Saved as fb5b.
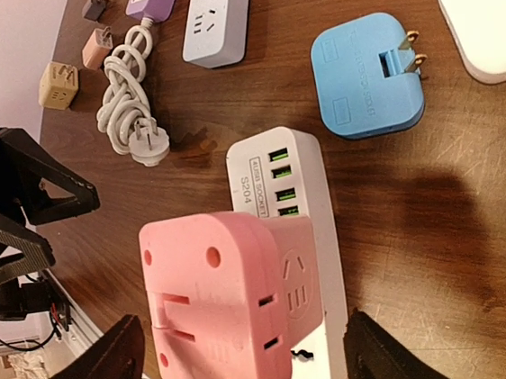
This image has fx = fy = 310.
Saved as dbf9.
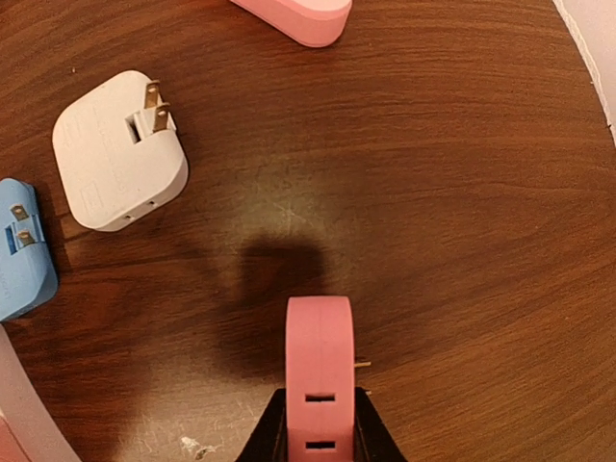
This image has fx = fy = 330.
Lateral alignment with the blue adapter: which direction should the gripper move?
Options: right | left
left
